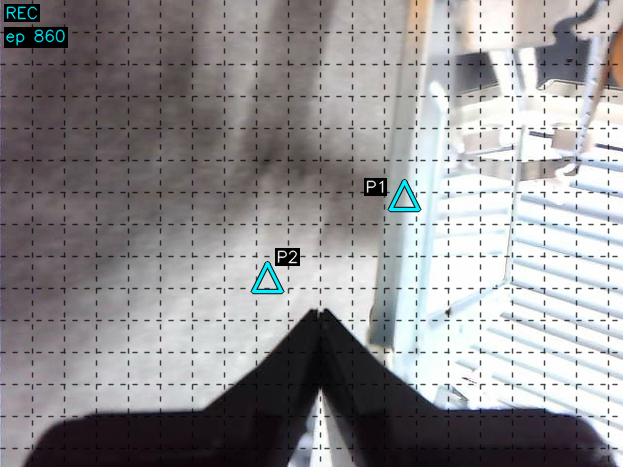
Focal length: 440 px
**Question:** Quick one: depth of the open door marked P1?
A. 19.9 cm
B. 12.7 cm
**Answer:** B

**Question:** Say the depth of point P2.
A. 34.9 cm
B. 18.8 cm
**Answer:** B

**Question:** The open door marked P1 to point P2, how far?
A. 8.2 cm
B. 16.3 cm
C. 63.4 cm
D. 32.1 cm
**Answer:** A

